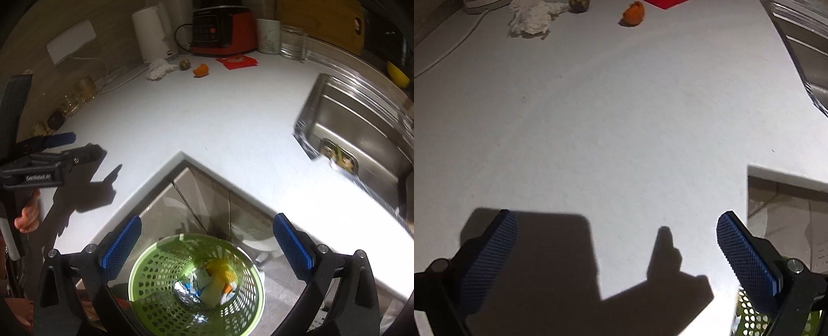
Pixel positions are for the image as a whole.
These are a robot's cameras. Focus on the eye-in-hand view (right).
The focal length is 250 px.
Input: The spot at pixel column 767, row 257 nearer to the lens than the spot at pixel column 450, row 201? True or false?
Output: True.
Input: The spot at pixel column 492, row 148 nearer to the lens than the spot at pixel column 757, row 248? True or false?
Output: False.
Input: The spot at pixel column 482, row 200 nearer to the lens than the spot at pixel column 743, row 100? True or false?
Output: True.
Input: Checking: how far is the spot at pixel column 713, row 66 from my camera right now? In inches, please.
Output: The spot at pixel column 713, row 66 sits about 10.0 in away.
